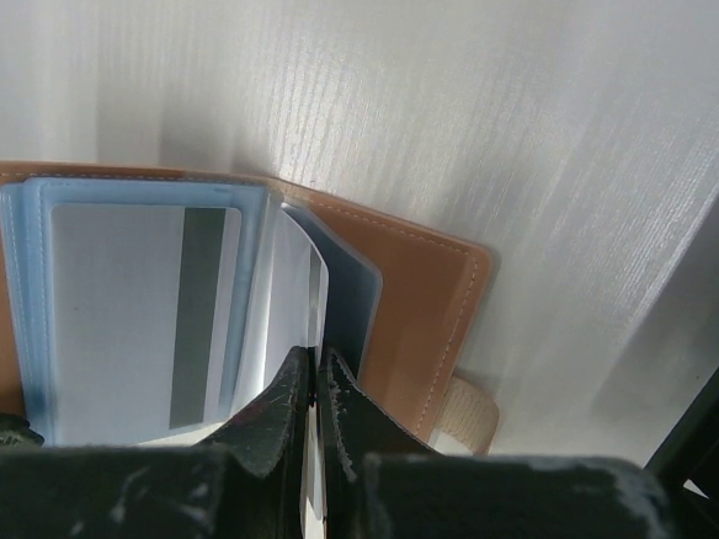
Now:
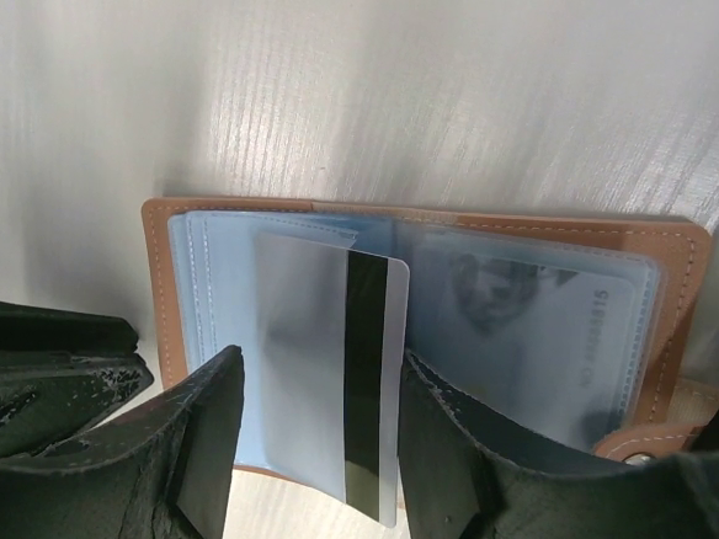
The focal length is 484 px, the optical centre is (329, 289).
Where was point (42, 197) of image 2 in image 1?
hidden
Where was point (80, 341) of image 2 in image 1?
moved
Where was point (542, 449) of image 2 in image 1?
on the gripper
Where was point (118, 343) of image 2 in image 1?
moved
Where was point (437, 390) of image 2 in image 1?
on the gripper
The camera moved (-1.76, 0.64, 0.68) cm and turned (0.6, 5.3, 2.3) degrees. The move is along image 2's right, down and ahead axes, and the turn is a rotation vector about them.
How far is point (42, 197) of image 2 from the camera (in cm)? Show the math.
In image 1: hidden, so can't triangulate
Estimated depth ≈ 18.6 cm
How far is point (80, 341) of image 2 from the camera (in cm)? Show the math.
In image 1: it moved, so can't triangulate
Estimated depth ≈ 18.0 cm
